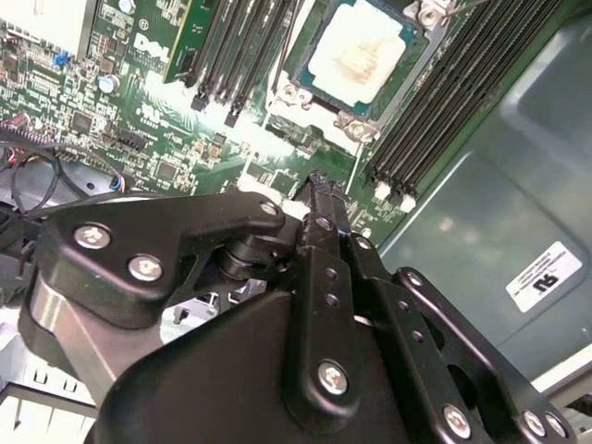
Query: between point (69, 194) and point (181, 314) which is further from camera
Result: Point (69, 194).
Query: Give me the depth of point (437, 393). Measure in inches.
Result: 2.7 inches.
Query: Need the camera-distance difference: point (198, 98) minus point (486, 298). Measure in inches.
Result: 1.2 inches.
Query: If you measured straight from point (92, 110) to point (437, 393) with a ruler, what would you get? Measure in inches.
Result: 9.5 inches.
Query: Taking depth into account, what's the distance between point (181, 314) and point (198, 98)? Measure in inches.
Result: 4.8 inches.
Query: Guess how far point (21, 180) is from the lens. Measure in inches.
Result: 10.1 inches.
